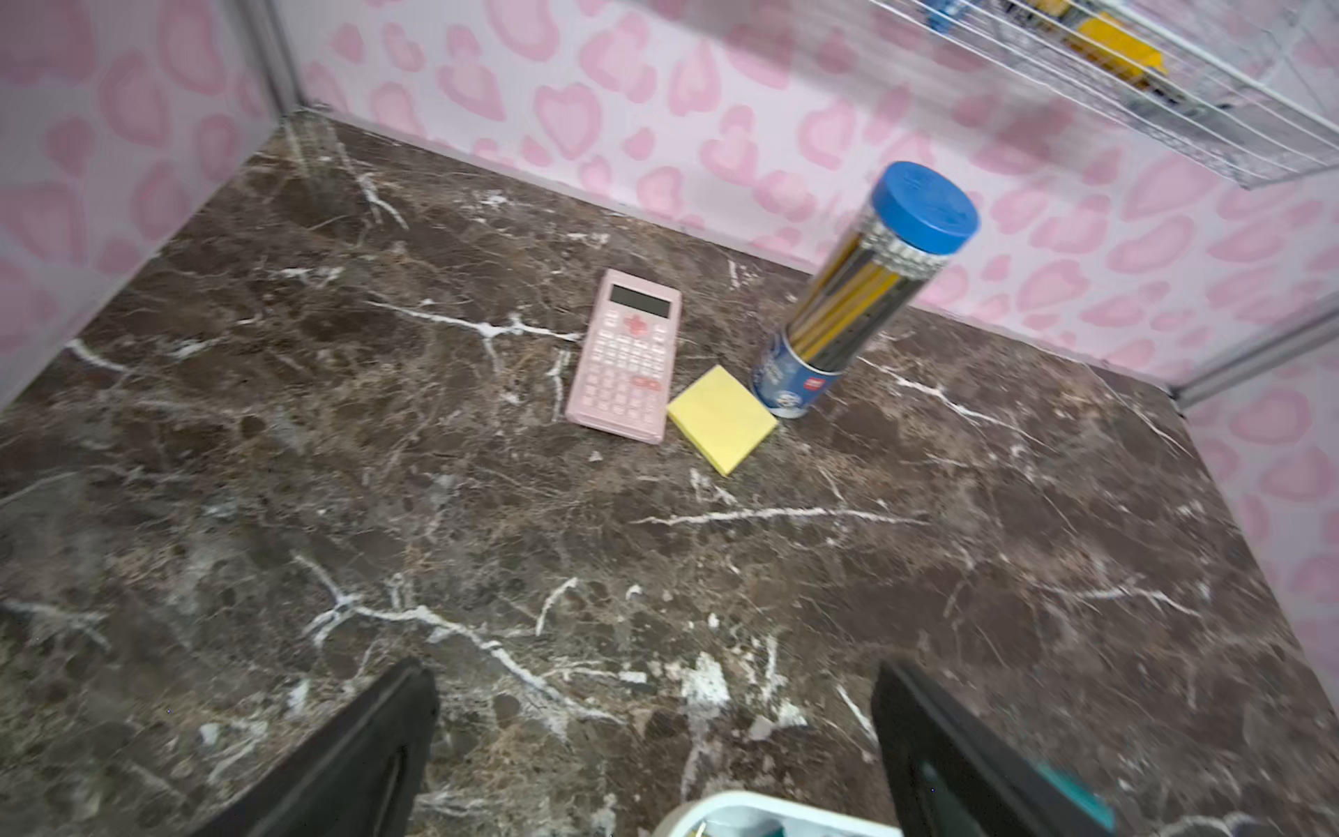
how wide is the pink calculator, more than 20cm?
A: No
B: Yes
A: No
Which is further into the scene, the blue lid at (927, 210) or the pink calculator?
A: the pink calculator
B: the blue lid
A: the pink calculator
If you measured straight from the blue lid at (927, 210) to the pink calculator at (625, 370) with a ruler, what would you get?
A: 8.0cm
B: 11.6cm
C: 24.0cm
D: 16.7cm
C: 24.0cm
